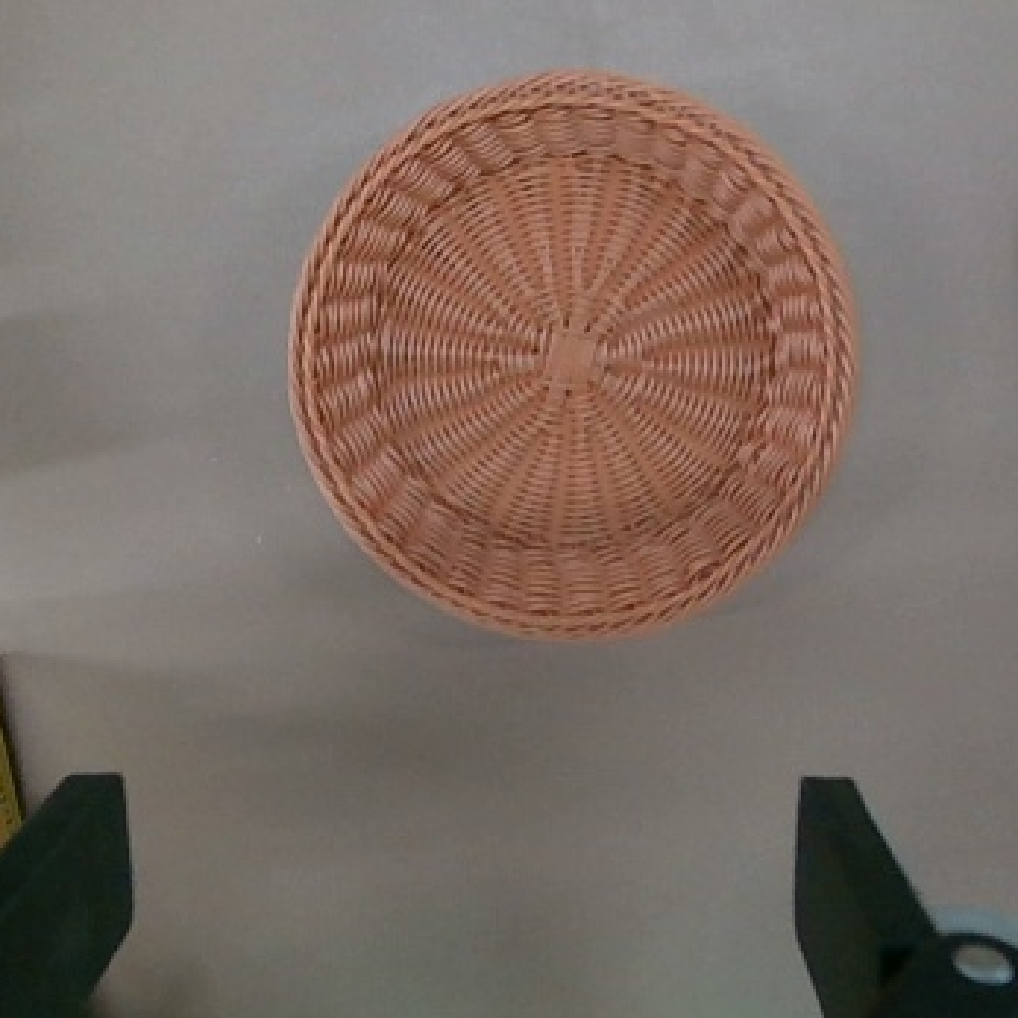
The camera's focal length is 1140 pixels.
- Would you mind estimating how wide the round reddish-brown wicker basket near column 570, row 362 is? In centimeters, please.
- 29.0cm.
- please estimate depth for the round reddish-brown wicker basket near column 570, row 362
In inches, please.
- 24.8in.
